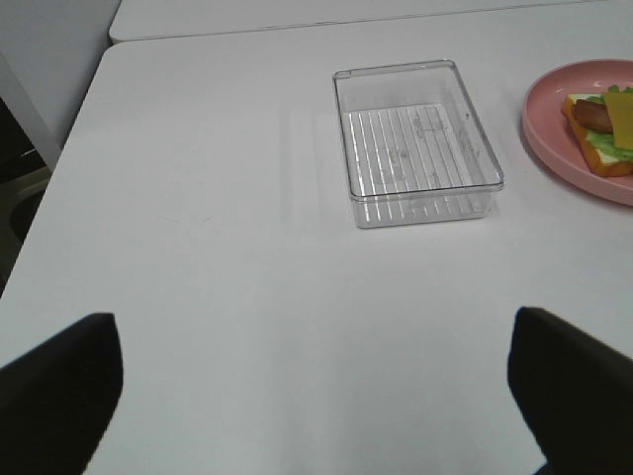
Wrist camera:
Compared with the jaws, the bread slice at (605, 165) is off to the right.
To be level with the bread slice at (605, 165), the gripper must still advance 0.333 meters.
